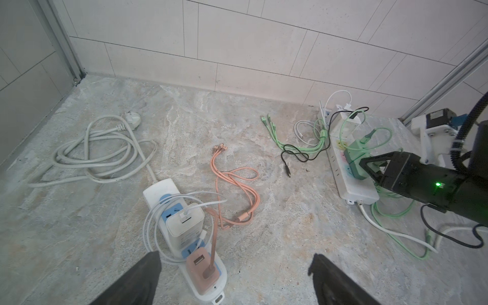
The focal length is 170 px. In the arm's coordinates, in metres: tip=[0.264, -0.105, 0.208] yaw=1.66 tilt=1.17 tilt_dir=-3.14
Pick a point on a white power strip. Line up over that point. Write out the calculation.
White power strip: pixel (356, 189)
Spot straight below the gripper: (208, 292)
Offset right in the image ≈ 0.315 m
Offset up in the image ≈ 0.176 m
Image right, in the arm's axes = (cos(yaw), sin(yaw)) = (cos(1.66), sin(1.66)) = (-0.089, 0.996)
Image up, in the arm's axes = (-sin(yaw), cos(yaw)) = (-0.996, -0.089)
Move = offset right × image right + offset up × image up = 0.315 × (-0.089, 0.996) + 0.176 × (-0.996, -0.089) = (-0.203, 0.298) m
Target = tip + move = (0.264, -0.105) + (-0.203, 0.298) = (0.061, 0.193) m
Length of the move = √((-0.203)² + 0.298²) = 0.361 m
Lined up before moving (within 0.02 m)? 0.361 ≥ 0.02, so no
